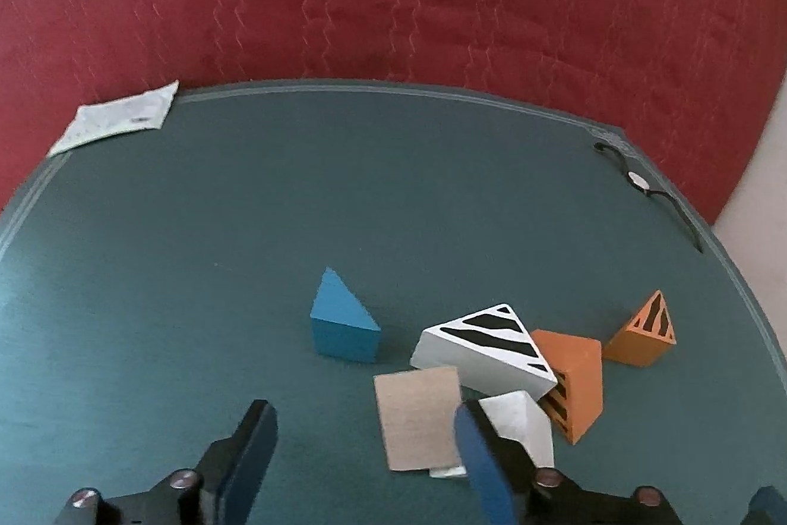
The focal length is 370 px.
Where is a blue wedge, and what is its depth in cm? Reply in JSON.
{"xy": [343, 324], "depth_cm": 13.5}
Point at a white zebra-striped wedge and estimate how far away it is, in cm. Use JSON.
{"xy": [486, 357], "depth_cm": 13.3}
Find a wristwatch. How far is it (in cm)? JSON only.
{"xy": [640, 181], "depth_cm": 30.9}
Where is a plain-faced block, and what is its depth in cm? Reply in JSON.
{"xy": [417, 419], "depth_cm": 12.4}
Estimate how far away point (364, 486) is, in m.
0.13
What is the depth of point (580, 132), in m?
0.37
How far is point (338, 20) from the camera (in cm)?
30.9
